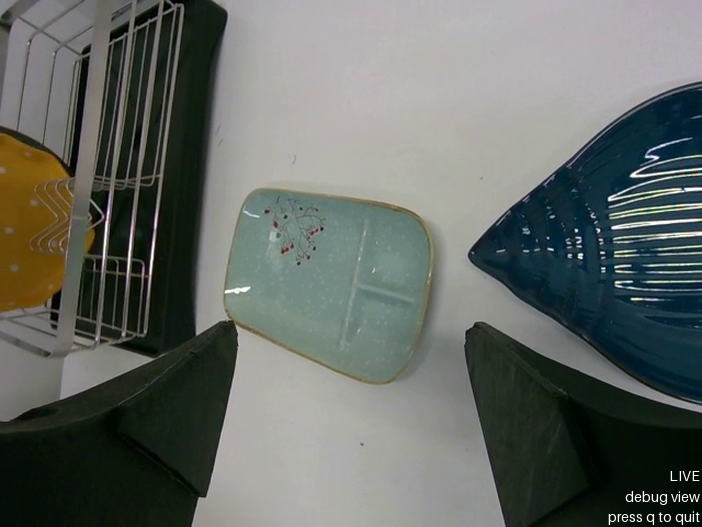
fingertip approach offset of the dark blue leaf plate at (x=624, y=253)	8 cm.
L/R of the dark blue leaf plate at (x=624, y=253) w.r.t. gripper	Right.
